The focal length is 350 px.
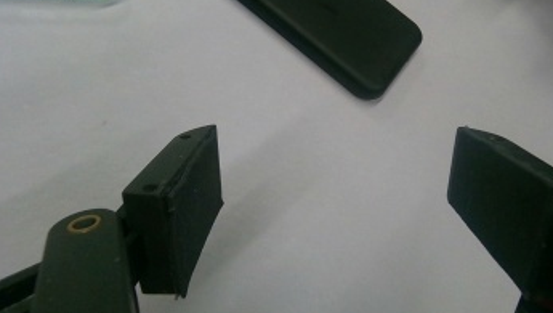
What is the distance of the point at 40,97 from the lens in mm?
142

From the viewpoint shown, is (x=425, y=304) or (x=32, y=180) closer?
(x=32, y=180)

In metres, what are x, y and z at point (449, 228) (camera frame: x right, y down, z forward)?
(0.087, 0.036, 0.171)

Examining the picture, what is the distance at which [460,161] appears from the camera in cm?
9.9

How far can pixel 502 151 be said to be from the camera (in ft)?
0.264

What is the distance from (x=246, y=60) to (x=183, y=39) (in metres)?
0.032

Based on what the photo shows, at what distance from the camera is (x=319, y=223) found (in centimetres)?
15.3

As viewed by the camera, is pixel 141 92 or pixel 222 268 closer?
pixel 222 268

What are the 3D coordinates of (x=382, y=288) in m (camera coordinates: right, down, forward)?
(0.046, 0.056, 0.148)

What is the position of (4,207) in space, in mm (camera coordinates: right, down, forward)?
(-91, 17, 123)

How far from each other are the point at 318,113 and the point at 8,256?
0.134 m

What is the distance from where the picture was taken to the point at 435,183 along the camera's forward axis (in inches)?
7.08

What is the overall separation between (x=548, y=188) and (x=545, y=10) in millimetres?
336

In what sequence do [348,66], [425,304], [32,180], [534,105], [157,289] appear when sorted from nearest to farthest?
[157,289] → [32,180] → [425,304] → [348,66] → [534,105]

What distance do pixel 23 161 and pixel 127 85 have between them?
0.157ft

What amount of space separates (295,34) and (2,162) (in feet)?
0.457

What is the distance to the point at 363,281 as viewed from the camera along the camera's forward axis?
147mm

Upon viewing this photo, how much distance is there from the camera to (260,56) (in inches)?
7.14

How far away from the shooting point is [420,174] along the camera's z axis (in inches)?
7.08

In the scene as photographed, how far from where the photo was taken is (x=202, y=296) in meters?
0.128

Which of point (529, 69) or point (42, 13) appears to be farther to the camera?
point (529, 69)

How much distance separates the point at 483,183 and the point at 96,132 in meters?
0.137

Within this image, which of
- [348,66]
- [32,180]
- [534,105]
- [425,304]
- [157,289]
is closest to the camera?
[157,289]
